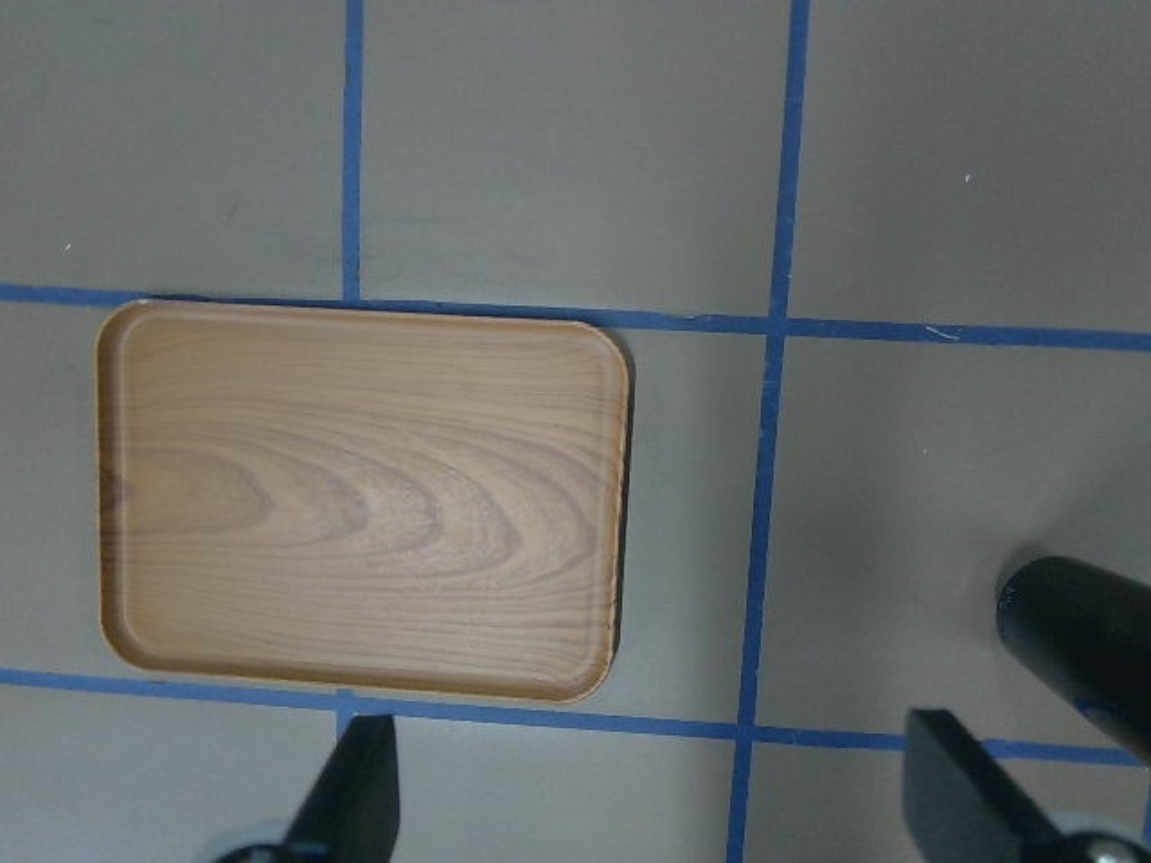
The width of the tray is 31.3 centimeters.
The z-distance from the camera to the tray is 49.5 centimeters.
